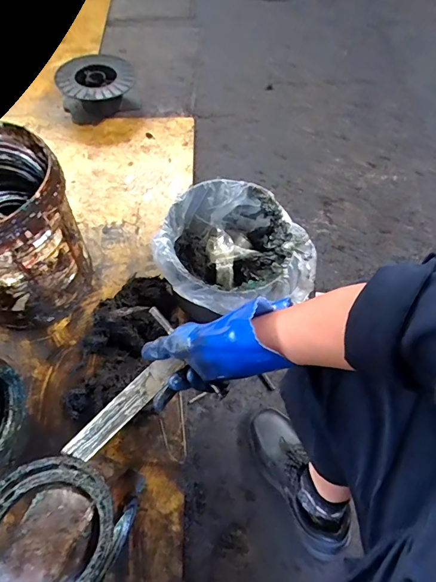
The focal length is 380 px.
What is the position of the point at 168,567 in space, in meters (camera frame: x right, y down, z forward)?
(-0.087, 0.481, 0.660)

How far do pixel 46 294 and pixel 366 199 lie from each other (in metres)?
0.953

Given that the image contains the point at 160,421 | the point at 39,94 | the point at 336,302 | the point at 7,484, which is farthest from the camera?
the point at 39,94

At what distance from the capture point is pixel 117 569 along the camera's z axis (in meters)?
0.654

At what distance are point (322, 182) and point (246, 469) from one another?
2.894 feet

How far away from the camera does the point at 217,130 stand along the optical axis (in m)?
1.261

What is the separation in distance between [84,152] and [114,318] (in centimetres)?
63.1

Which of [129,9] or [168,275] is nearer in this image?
[168,275]

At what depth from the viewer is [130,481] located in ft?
1.933

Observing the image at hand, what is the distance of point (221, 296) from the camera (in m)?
0.756

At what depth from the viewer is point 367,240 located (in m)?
1.101

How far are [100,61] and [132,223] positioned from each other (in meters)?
0.623

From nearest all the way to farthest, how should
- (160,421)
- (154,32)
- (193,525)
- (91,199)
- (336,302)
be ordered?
(336,302) → (193,525) → (160,421) → (91,199) → (154,32)

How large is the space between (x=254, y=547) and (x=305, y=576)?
0.097 metres

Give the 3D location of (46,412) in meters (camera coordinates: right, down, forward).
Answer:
(-0.360, 0.255, 0.795)

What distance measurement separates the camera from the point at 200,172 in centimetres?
118.6

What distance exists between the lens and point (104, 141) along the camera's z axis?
1.197 m

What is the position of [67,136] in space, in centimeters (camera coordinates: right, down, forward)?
(-48.1, -49.2, 120.9)

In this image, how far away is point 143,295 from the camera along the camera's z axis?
87.2 cm

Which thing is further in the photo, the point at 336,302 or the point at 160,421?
the point at 160,421

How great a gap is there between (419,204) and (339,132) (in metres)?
0.384

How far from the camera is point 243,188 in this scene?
2.872 ft
